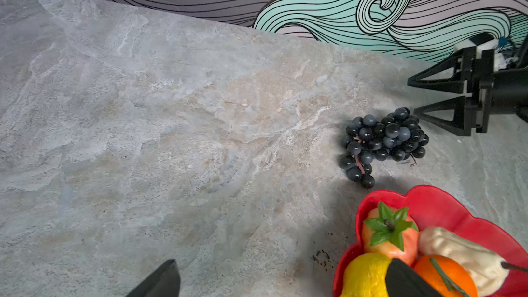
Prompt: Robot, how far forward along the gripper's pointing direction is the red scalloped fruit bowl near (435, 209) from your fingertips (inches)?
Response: 5.5 inches

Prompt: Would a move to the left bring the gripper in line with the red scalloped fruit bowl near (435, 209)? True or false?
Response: false

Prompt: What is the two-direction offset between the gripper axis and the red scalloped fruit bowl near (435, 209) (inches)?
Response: right 7.3 inches and down 4.0 inches

